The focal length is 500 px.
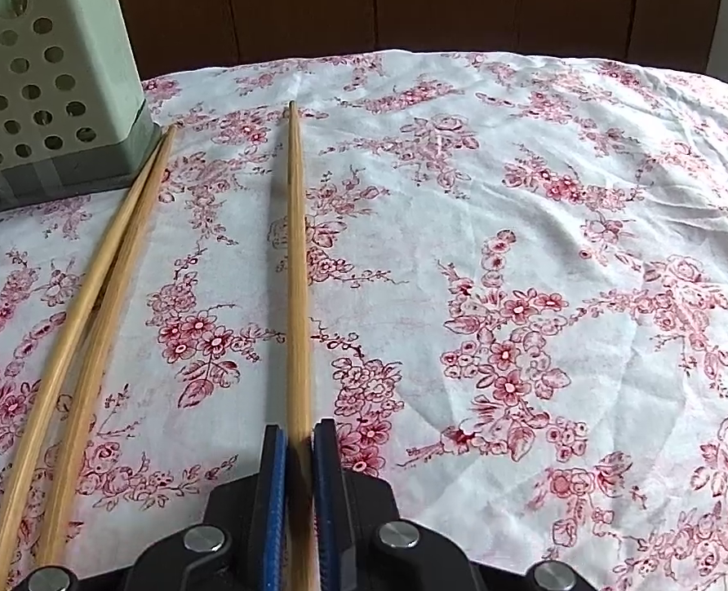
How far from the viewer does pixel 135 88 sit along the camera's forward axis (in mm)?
215

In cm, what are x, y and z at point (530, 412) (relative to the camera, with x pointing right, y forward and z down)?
(4.9, 13.7, 3.3)

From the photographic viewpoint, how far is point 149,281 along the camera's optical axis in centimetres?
17.5

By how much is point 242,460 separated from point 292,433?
16 mm

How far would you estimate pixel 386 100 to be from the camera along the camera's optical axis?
26.9 cm

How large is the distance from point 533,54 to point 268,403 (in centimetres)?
150.0

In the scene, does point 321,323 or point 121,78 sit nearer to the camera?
point 321,323

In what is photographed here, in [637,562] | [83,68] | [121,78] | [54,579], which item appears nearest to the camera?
[54,579]

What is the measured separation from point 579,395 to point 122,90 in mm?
222

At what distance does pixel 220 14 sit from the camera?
1.155m

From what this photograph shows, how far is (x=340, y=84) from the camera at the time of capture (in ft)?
0.929

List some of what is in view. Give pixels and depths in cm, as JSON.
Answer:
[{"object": "chopstick", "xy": [296, 290], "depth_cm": 16.4}]

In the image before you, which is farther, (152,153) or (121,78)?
(152,153)

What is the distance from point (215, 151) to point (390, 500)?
0.649 feet

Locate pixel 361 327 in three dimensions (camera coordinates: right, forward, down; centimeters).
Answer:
(-0.1, 15.9, 1.0)

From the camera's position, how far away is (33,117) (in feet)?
0.600

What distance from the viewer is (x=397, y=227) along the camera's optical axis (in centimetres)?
19.4

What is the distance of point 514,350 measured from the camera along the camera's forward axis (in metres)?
0.151
